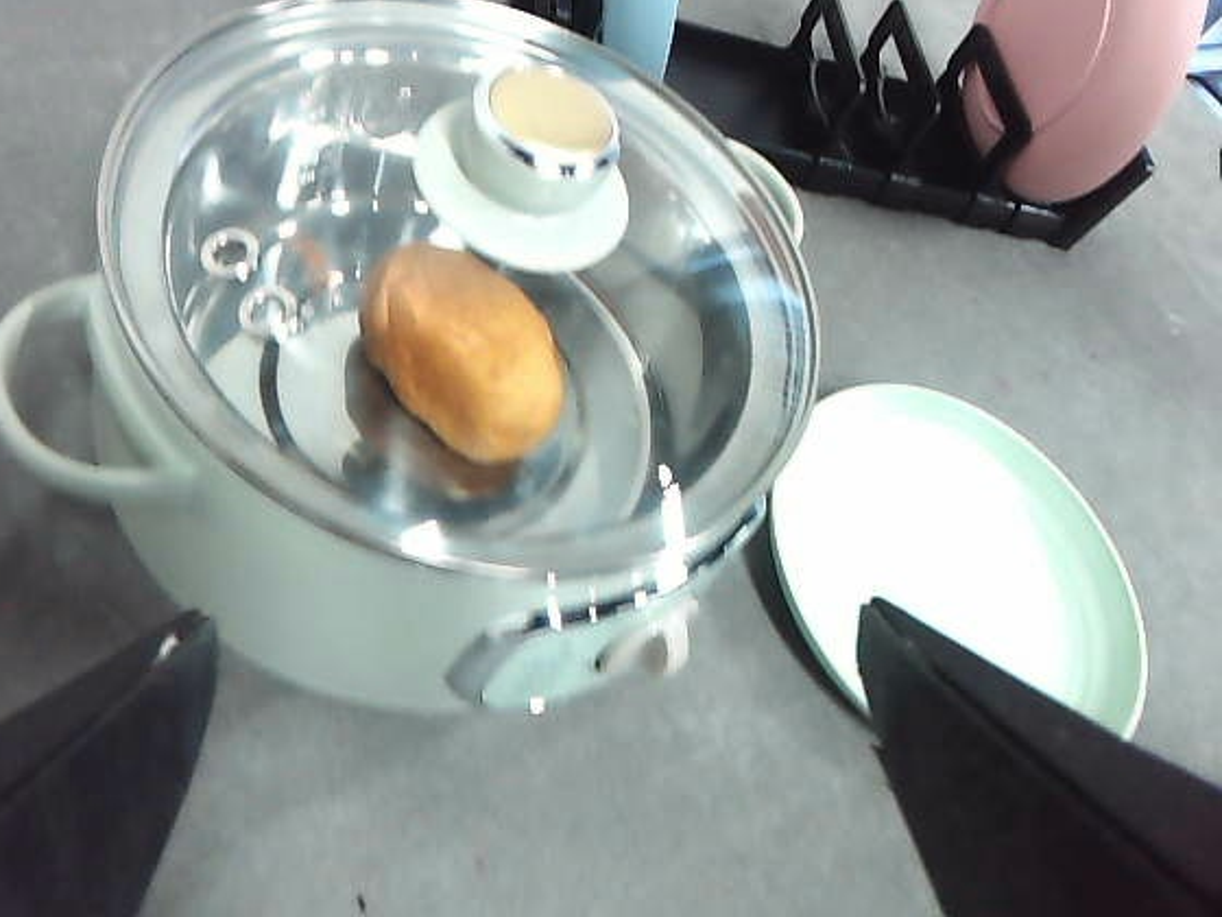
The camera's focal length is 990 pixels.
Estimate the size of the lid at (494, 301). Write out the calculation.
Actual span: about 23.8 cm
Edges: (119, 126), (791, 440)
Span in the image = sqrt((791 - 119)^2 + (440 - 126)^2) = 742 px
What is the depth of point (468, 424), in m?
0.37
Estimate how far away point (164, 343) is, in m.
0.28
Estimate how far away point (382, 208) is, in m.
0.42
